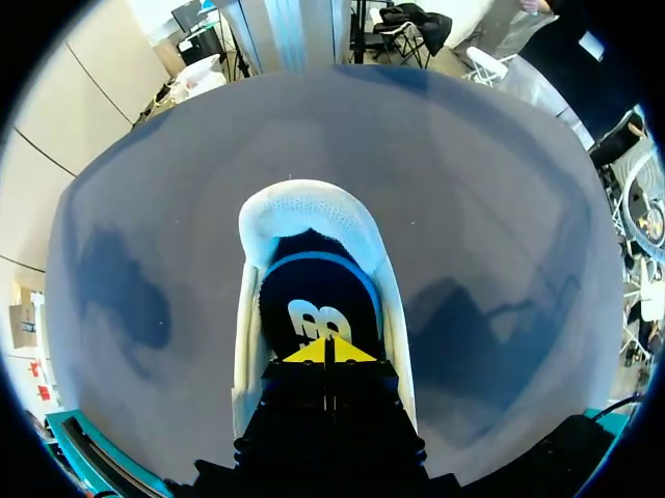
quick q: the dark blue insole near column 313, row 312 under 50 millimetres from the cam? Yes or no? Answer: no
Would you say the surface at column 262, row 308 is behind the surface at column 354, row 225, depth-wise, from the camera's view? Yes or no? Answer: yes
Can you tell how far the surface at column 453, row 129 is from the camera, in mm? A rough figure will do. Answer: 207 millimetres
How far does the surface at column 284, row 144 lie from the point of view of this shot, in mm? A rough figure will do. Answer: 208 millimetres
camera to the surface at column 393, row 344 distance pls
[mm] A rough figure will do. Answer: 83 millimetres
